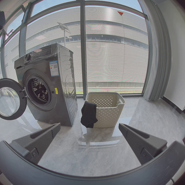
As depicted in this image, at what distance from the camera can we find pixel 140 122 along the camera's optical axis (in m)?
0.70

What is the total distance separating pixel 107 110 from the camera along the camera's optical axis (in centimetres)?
55.1

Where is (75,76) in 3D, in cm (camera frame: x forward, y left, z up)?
(116.4, 32.2, 31.7)

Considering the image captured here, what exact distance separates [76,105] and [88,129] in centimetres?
38.2

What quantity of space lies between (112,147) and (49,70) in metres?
0.86

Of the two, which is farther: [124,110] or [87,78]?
[87,78]

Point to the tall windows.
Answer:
[117,48]

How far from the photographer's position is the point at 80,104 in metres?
1.10

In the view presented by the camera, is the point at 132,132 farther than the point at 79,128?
No

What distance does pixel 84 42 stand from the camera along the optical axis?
819 mm

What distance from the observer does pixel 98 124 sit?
2.099ft

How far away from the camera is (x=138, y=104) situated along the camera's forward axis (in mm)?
1081

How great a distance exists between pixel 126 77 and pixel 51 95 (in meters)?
1.39

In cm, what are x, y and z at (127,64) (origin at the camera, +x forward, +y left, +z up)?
(113.4, -72.6, 55.9)

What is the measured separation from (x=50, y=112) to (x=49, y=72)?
0.43 metres

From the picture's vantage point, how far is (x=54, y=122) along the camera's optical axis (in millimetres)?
637

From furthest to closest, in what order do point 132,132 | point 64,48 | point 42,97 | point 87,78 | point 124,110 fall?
point 87,78 → point 124,110 → point 42,97 → point 64,48 → point 132,132

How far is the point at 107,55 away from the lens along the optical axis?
3.444 ft
